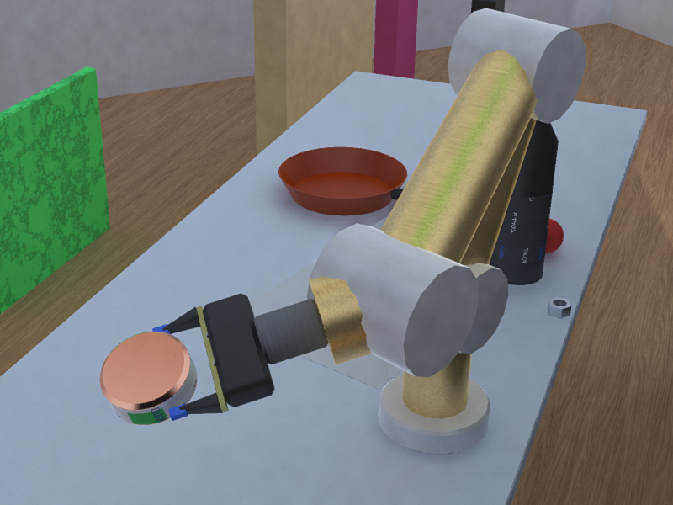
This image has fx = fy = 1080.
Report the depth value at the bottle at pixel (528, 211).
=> About 5.5 feet.
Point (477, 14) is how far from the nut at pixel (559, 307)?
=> Straight line: 1.8 feet.
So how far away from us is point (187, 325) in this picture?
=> Around 3.4 feet.
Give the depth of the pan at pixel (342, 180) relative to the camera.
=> Somewhere near 6.8 feet.
